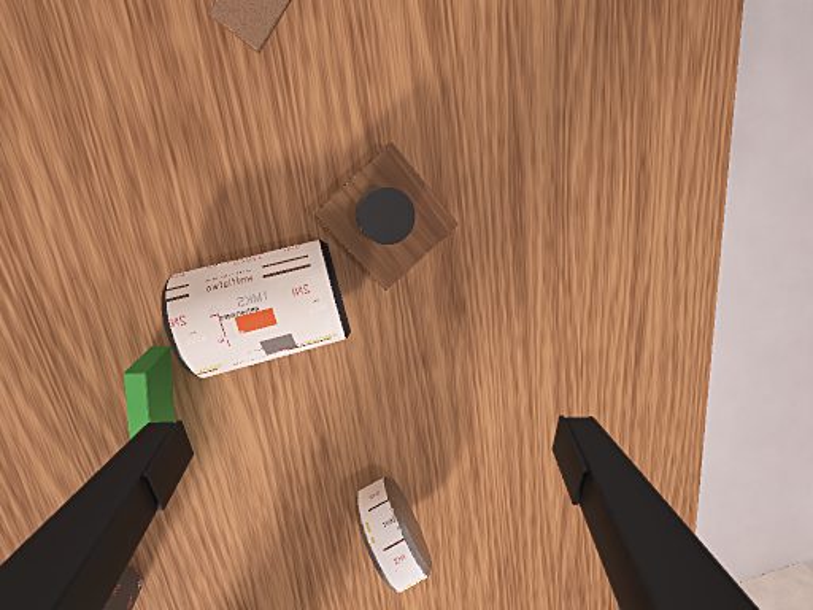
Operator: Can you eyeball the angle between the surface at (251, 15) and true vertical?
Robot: 90°
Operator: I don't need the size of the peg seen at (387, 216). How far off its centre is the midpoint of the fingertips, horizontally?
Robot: 0.06 m
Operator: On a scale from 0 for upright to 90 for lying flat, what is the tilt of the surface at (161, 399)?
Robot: 0°
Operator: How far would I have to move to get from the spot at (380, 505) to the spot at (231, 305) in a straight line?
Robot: 0.20 m
